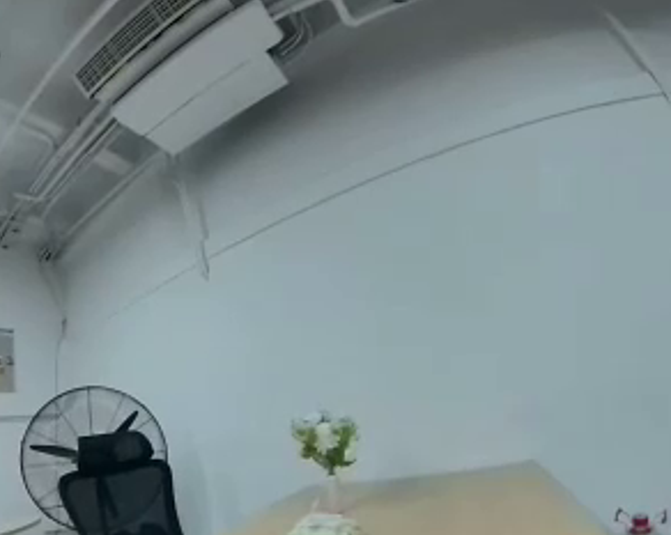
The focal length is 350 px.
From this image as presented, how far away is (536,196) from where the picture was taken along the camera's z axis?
148.5 cm

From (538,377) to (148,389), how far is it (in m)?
2.145

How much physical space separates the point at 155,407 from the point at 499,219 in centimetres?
213.6

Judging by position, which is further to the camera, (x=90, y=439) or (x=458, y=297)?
(x=458, y=297)

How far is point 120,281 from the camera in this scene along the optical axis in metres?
2.318

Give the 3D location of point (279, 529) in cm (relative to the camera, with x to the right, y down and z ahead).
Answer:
(-13.9, 73.3, 78.3)

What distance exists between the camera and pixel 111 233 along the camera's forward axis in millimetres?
2528

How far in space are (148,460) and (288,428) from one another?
0.685 m

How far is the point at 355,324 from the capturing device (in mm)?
1574

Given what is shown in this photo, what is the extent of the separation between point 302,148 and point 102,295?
1.838 metres

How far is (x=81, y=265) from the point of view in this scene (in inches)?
102.24

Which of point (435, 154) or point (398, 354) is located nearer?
point (398, 354)

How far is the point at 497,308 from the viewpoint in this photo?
139.1 cm

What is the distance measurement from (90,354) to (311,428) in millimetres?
2241

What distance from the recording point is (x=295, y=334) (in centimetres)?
166.6

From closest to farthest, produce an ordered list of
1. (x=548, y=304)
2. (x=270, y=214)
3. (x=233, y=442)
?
(x=548, y=304) < (x=233, y=442) < (x=270, y=214)

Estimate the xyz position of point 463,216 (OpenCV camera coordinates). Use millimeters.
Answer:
(546, -232, 1565)

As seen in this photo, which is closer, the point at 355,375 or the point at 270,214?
the point at 355,375

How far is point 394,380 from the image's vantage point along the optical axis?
143.2 centimetres

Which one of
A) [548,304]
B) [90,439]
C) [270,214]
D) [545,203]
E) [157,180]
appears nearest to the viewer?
[90,439]

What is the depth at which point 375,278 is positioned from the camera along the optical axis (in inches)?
63.49

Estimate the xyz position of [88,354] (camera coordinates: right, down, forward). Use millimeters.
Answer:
(-1940, 574, 2261)

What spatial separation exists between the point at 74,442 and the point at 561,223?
7.993ft
